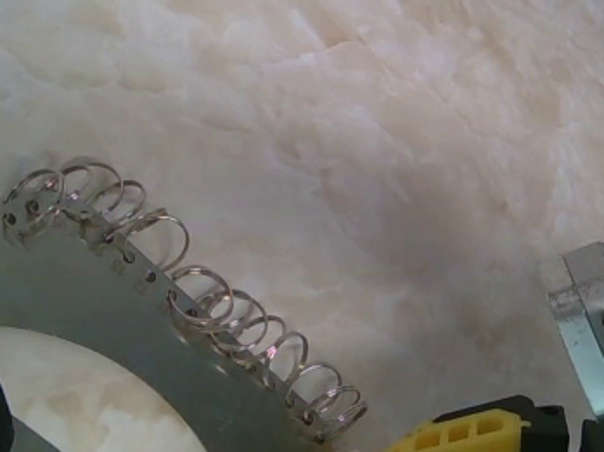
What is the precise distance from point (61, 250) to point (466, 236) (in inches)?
8.53

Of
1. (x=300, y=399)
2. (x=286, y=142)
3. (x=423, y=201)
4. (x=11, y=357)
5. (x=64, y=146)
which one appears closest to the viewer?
(x=11, y=357)

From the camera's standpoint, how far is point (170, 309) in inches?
9.73

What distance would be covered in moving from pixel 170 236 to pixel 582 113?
14.84 inches

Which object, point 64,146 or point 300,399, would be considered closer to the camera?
point 64,146

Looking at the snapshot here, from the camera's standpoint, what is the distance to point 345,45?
1.180 feet

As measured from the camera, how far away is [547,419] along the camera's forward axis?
24.4 cm

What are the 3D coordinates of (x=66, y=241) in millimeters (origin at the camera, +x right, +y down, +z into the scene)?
(-78, 5, 232)

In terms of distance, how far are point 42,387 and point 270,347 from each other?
86mm

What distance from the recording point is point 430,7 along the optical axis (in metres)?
0.43

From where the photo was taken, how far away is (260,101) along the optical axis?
1.012 feet

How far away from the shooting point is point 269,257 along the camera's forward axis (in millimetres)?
283

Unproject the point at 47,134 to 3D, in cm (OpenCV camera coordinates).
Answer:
(-8.9, -3.2, 24.1)

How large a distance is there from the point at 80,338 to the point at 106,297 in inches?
0.63

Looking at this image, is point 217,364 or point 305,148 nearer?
point 217,364

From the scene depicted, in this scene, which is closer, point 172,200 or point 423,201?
point 172,200

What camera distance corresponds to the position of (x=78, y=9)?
26.5cm

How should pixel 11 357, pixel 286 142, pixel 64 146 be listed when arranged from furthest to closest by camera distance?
pixel 286 142 > pixel 64 146 > pixel 11 357

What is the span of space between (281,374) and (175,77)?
0.419 feet

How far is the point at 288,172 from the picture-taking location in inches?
11.98

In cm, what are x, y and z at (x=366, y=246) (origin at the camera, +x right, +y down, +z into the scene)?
(3.0, 0.9, 31.8)

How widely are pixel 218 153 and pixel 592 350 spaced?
0.537 feet

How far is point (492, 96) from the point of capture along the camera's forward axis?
435mm
